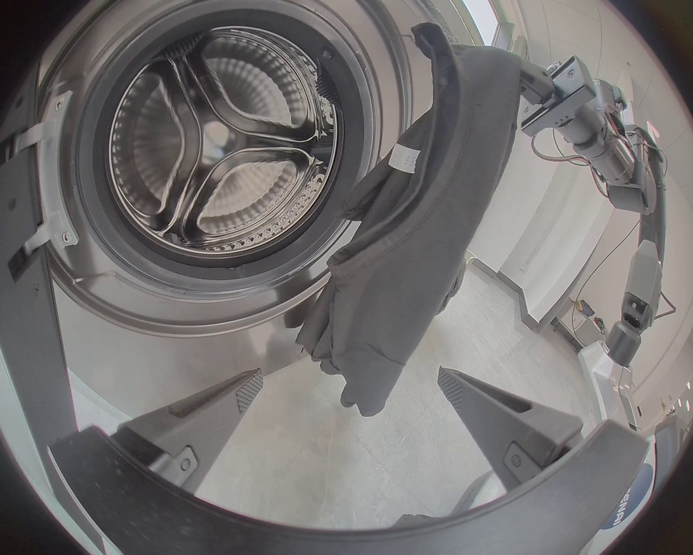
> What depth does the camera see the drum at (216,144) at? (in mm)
282 millimetres
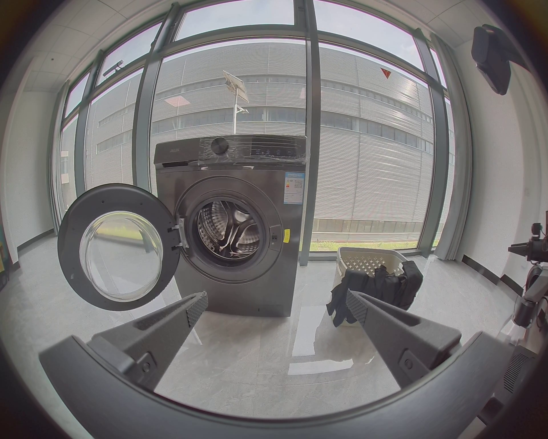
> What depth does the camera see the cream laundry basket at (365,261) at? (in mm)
746 millimetres
